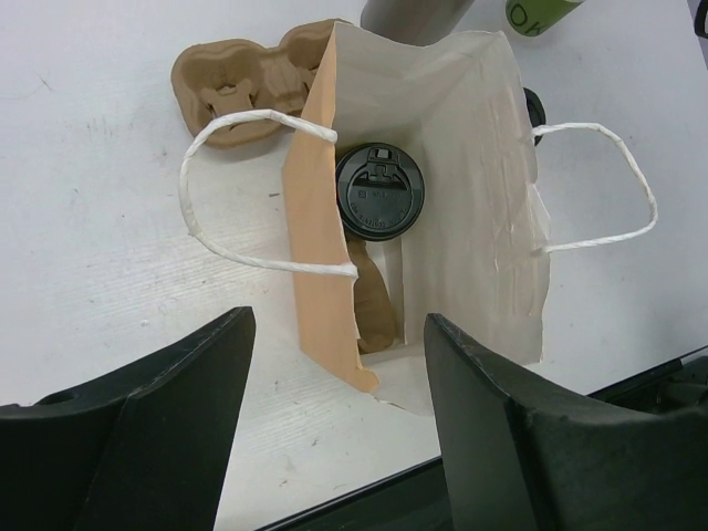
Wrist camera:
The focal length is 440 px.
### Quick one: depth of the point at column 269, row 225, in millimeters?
489

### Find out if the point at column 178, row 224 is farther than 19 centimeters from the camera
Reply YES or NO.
YES

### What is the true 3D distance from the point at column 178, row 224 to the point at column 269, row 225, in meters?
0.10

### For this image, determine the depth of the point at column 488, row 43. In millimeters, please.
274

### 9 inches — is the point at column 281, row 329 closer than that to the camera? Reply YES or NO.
NO

